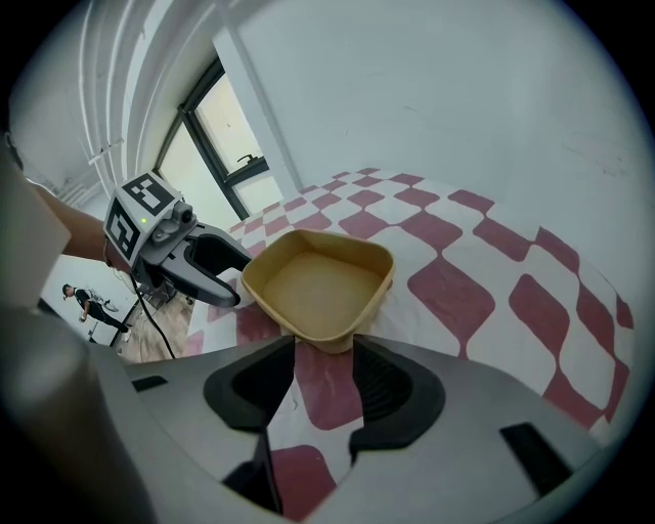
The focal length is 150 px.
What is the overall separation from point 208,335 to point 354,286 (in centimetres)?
23.4

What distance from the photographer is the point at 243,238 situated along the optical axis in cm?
39.5

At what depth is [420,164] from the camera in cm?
48.8

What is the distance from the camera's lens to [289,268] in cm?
19.4

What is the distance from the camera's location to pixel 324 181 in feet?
1.762

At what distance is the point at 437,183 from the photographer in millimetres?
297

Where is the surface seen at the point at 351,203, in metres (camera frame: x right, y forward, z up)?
(0.057, 0.342, 0.127)

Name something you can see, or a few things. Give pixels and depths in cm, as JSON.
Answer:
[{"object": "container", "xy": [319, 289], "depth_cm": 15.9}]

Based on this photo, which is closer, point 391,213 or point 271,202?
point 391,213

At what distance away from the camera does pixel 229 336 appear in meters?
0.182

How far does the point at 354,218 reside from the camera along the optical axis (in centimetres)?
29.0

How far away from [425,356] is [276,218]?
1.435ft

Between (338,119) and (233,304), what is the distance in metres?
0.685

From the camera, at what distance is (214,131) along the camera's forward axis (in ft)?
2.964

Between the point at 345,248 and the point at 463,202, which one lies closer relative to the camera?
the point at 345,248

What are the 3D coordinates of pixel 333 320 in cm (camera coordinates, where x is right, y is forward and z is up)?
(0.6, 13.6, -5.7)

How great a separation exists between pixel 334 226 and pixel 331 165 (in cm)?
49.4

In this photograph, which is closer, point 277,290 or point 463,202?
point 277,290
